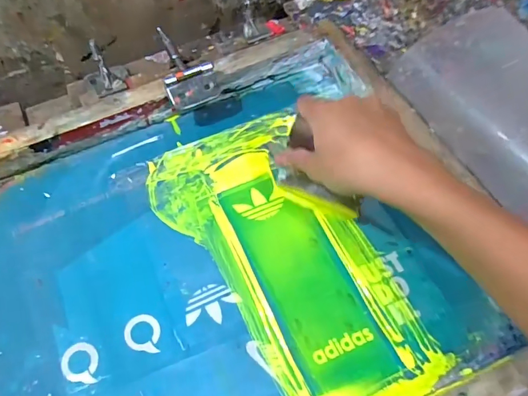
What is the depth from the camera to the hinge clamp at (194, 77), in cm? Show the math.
Edges: (158, 26), (182, 110)
Actual size across the line of sight: about 10.5 cm
Size in pixels = sqrt((182 - 158)^2 + (110 - 26)^2) = 87 px
Focal length: about 420 px
Distance = focal length * actual size / size in pixels = 420 * 10.5 / 87 = 50.7 cm
